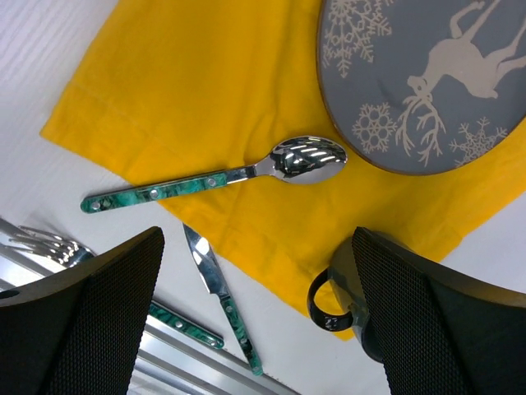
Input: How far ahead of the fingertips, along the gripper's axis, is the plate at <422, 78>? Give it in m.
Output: 0.162
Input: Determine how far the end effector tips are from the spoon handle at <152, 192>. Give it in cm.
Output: 13.7
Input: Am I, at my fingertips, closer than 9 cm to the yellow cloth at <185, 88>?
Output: Nope.
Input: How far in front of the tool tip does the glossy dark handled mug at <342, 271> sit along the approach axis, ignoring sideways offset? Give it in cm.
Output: 5.6
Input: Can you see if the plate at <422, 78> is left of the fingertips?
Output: Nope.
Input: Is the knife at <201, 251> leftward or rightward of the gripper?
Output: left
